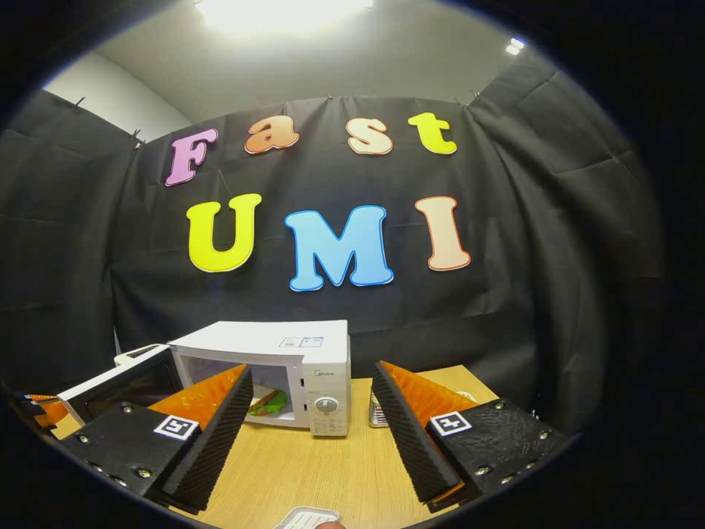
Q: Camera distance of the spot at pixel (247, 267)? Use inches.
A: From the viewpoint of this photo, the spot at pixel (247, 267) is 29.8 in away.
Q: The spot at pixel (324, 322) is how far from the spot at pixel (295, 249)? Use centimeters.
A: Going straight from the spot at pixel (295, 249) to the spot at pixel (324, 322) covers 29.4 cm.
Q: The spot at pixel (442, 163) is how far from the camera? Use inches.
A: The distance between the lens and the spot at pixel (442, 163) is 32.6 in.
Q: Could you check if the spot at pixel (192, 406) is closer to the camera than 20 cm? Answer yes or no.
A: yes
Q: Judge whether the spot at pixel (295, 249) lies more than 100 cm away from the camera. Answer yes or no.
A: no
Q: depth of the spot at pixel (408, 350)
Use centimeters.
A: The spot at pixel (408, 350) sits 74.6 cm from the camera.
